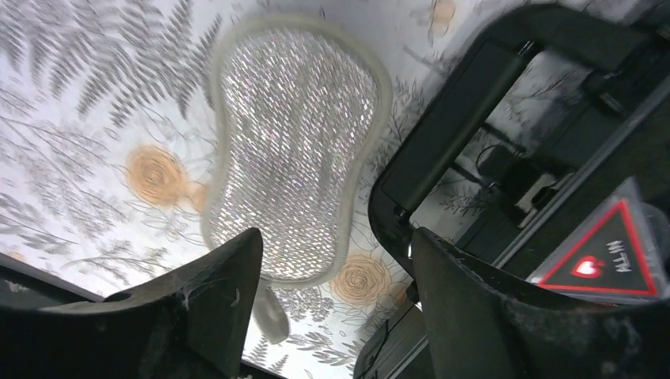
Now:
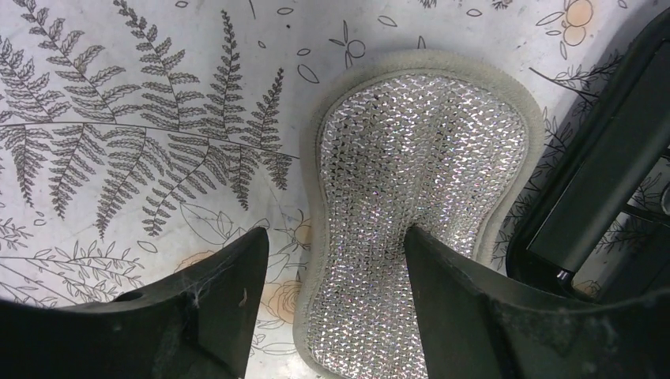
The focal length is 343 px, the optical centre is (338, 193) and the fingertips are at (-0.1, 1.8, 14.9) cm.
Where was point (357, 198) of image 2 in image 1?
[252, 119]
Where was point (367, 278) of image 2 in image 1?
[258, 187]
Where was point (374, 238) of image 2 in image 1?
[264, 156]
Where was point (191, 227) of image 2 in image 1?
[144, 125]
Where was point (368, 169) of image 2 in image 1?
[264, 96]
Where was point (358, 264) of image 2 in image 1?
[249, 173]
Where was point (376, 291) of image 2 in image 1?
[265, 199]
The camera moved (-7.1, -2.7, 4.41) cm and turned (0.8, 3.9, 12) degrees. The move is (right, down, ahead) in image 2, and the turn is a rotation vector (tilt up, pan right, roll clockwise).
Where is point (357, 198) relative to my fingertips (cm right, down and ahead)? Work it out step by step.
Match in image 1: (252, 119)
Lens distortion: small
Without the rotation = (252, 119) rotated by (-0.8, -3.9, -12) degrees = (214, 145)
Parallax in x = 214 - 357 = -143 px
Pixels from centre = 214 - 338 = -124 px
Depth = (focal length × move right - pixels from centre × move ahead) / parallax = (343 × (-7.1) - (-124) × 4.41) / (-143) = (-2435.3 - (-546.84)) / (-143) = -1888.46 / (-143) = 13.2 cm
Right of the camera = (x - centre x) × depth / focal length = (357 - 338) × 13.2 / 343 = 0.7 cm
Down from the camera = (y - centre y) × depth / focal length = (198 - 193) × 13.2 / 343 = 0.2 cm
From the fingertips = (right, down, depth) - fingertips = (0.7, 0.2, 13.2) - (-0.1, 1.8, 14.9) = (0.8, -1.6, -1.7) cm
Between the fingers? no
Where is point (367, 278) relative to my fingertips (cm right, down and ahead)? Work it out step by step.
Match in image 1: (258, 187)
Lens distortion: small
Without the rotation = (258, 187) rotated by (-0.8, -3.9, -12) degrees = (234, 211)
Parallax in x = 234 - 367 = -133 px
Pixels from centre = 234 - 338 = -104 px
Depth = (focal length × move right - pixels from centre × move ahead) / parallax = (343 × (-7.1) - (-104) × 4.41) / (-133) = (-2435.3 - (-458.64)) / (-133) = -1976.66 / (-133) = 14.9 cm
Right of the camera = (x - centre x) × depth / focal length = (367 - 338) × 14.9 / 343 = 1.3 cm
Down from the camera = (y - centre y) × depth / focal length = (278 - 193) × 14.9 / 343 = 3.7 cm
From the fingertips = (right, down, depth) - fingertips = (1.3, 3.7, 14.9) - (-0.1, 1.8, 14.9) = (1.4, 1.9, 0.0) cm
Between the fingers? maybe
